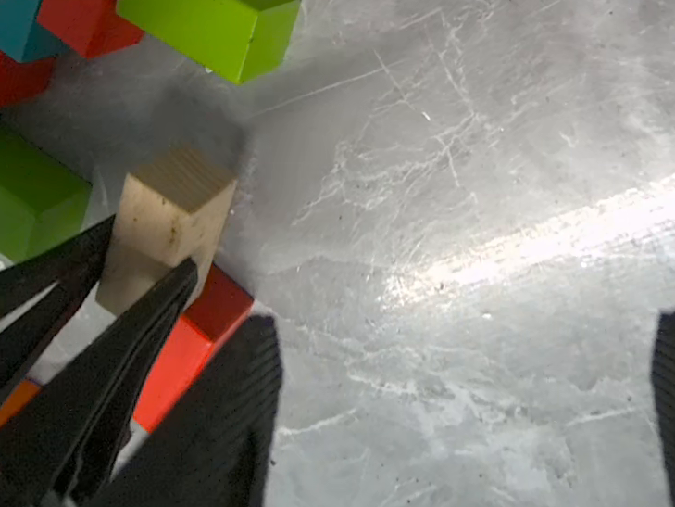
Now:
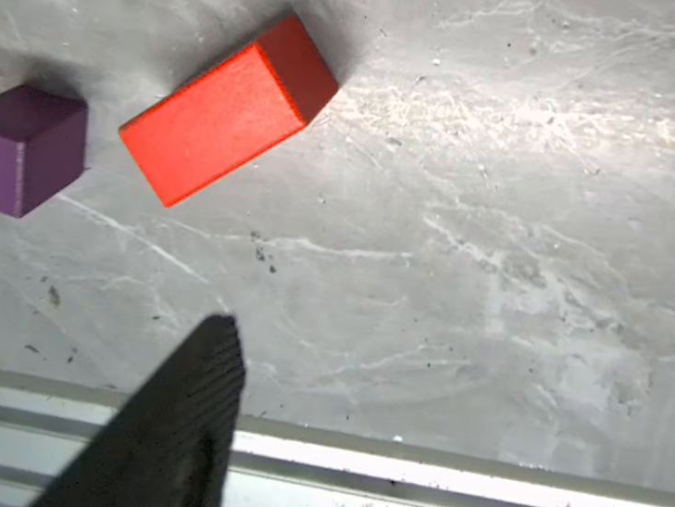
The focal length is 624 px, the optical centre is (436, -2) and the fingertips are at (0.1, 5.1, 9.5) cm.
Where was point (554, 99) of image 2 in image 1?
[387, 244]
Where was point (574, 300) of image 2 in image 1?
[480, 400]
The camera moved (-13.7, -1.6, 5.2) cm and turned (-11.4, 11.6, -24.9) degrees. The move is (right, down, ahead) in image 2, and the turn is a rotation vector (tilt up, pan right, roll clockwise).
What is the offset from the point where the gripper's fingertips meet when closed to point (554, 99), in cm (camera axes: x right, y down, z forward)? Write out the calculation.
In image 1: (387, 244)
Lens distortion: small
Corrected for the turn = (387, 244) rotated by (11.4, -11.6, 24.9) degrees = (191, 52)
Parallax in x = 191 - 554 = -363 px
Pixels from centre = 191 - 436 = -245 px
Depth = (focal length · move right - pixels from centre · move ahead) / parallax = (624 · (-13.7) - (-245) · 5.2) / (-363) = (-8548.8 - (-1274)) / (-363) = -7274.8 / (-363) = 20.0 cm
Right of the camera ≈ 3.8 cm
Down from the camera ≈ 3.0 cm
From the fingertips = (right, down, depth) - fingertips = (3.8, 3.0, 20.0) - (0.1, 5.1, 9.5) = (3.7, -2.1, 10.5) cm
Would closing now pinch that exact spot? no
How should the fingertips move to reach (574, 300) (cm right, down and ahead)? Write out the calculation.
In image 1: (480, 400)
Lens distortion: small
Corrected for the turn = (480, 400) rotated by (11.4, -11.6, 24.9) degrees = (221, 212)
Parallax in x = 221 - 574 = -353 px
Pixels from centre = 221 - 436 = -215 px
Depth = (focal length · move right - pixels from centre · move ahead) / parallax = (624 · (-13.7) - (-215) · 5.2) / (-353) = (-8548.8 - (-1118)) / (-353) = -7430.8 / (-353) = 21.1 cm
Right of the camera ≈ 4.6 cm
Down from the camera ≈ 9.5 cm
From the fingertips = (right, down, depth) - fingertips = (4.6, 9.5, 21.1) - (0.1, 5.1, 9.5) = (4.5, 4.4, 11.6) cm
Would closing now pinch that exact spot? no
